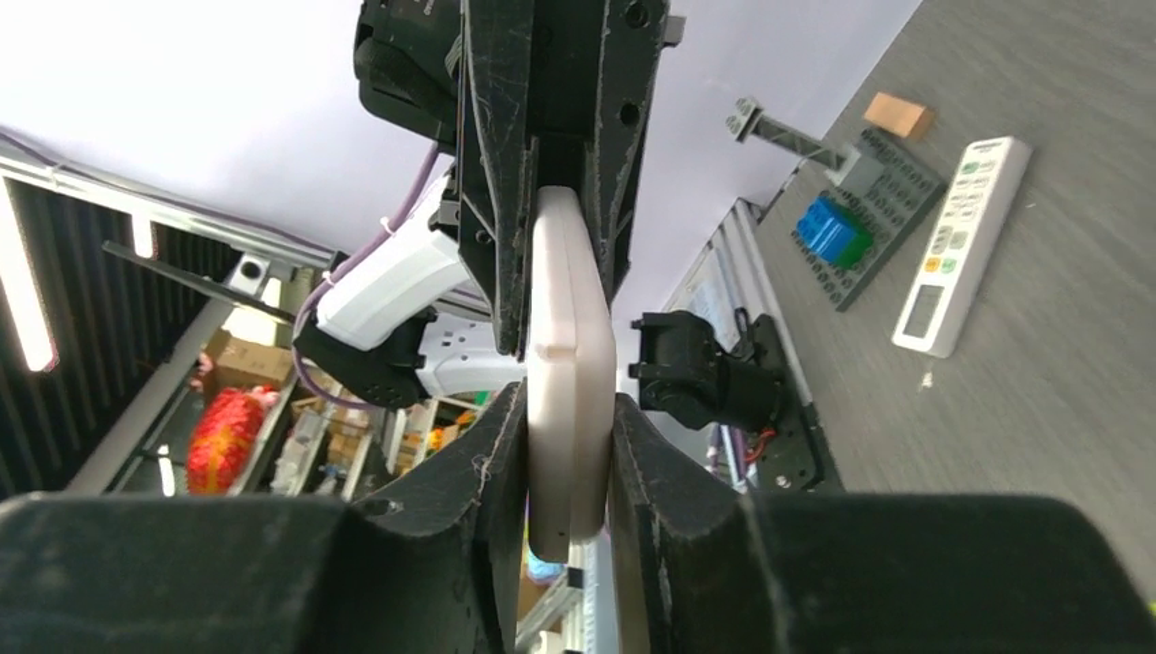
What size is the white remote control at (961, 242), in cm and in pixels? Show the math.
Real span ≈ 14.6 cm
Edge pixels: (919, 350), (1003, 138)
Span in the image = √((1003 − 919)² + (350 − 138)²) = 228 px
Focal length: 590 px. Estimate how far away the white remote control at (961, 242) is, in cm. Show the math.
Depth = focal length × real span / span in the image = 590 × 14.6 / 228 = 37.8 cm
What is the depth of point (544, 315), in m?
0.123
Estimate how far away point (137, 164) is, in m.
0.748
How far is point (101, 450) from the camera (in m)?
3.563
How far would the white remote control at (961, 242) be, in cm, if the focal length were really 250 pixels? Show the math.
Depth = focal length × real span / span in the image = 250 × 14.6 / 228 = 16.0 cm
